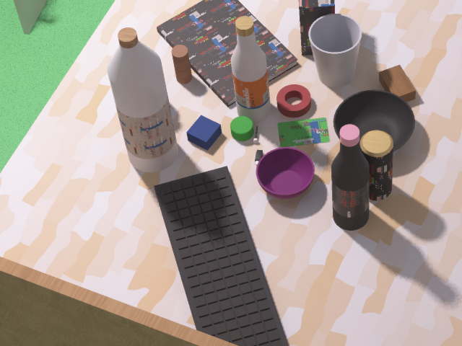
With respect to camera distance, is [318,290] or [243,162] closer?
[318,290]

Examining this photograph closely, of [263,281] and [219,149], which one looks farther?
[219,149]

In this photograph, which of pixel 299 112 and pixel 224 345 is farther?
pixel 299 112

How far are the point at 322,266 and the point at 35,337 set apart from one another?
0.475 m

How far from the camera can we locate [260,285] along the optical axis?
2.117m

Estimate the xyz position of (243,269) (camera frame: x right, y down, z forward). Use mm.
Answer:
(20, 156, 2136)

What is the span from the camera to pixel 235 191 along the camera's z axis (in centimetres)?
223.2

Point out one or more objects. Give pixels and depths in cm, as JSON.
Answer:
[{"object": "bowl", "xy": [285, 172], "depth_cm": 225.5}, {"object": "cylinder", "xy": [182, 64], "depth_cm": 234.7}]

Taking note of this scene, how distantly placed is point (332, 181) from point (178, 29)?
51.4 cm

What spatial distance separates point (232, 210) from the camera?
2204 mm

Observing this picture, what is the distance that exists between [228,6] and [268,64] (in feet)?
0.534

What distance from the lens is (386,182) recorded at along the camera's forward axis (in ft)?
7.121

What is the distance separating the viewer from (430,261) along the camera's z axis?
213.6cm

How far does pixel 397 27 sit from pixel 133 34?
59.1cm

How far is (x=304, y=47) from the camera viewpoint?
2389 mm

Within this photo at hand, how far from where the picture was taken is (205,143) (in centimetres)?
228.5

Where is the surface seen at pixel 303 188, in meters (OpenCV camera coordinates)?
(0.120, 0.026, 2.191)

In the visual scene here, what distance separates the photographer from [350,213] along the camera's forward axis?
84.20 inches
